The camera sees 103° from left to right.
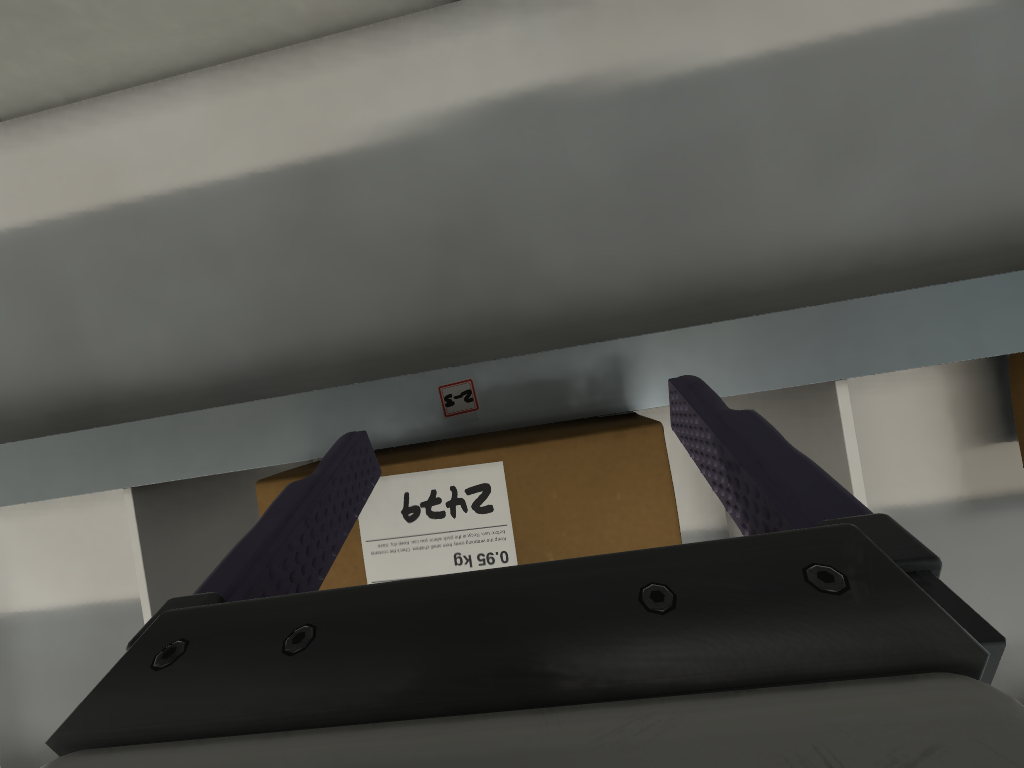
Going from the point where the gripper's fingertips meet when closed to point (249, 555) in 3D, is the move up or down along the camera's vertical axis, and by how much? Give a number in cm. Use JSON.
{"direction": "down", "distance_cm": 2.4}

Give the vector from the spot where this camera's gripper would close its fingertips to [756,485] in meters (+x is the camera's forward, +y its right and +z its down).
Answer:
(-0.064, 0.051, 0.005)

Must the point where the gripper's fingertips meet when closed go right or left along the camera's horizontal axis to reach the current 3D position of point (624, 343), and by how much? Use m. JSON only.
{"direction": "right", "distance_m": 0.057}

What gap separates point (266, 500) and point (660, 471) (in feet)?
0.58

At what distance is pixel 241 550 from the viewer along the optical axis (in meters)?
0.10

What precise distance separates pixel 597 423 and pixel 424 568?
0.10 m

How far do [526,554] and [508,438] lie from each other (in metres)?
0.05

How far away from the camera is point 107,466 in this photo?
247mm

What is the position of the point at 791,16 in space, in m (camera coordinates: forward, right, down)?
(0.380, 0.259, -0.341)

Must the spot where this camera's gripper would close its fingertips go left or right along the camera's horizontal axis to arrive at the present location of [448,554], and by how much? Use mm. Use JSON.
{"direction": "left", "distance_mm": 30}

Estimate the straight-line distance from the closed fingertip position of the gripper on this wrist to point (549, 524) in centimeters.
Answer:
5.3

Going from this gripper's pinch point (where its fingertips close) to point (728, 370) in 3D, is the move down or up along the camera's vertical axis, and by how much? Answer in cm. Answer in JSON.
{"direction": "up", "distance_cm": 2.3}

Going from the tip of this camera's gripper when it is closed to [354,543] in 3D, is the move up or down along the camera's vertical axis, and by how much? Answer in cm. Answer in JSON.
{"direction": "down", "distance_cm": 5.6}

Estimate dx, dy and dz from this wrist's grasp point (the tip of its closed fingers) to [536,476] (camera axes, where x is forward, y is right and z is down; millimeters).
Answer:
(26, 9, 24)

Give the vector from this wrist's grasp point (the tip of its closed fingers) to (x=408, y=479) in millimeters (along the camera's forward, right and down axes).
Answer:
(32, -48, 26)

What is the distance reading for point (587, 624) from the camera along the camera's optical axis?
5.2 cm

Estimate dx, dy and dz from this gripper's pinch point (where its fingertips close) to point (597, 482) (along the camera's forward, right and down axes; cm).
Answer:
(2.3, 3.5, 2.6)

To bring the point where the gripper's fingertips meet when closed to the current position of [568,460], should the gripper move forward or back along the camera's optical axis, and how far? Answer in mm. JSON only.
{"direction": "forward", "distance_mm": 24}

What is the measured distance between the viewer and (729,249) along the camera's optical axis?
38.8cm

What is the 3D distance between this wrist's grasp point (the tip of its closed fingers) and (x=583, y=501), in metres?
0.05
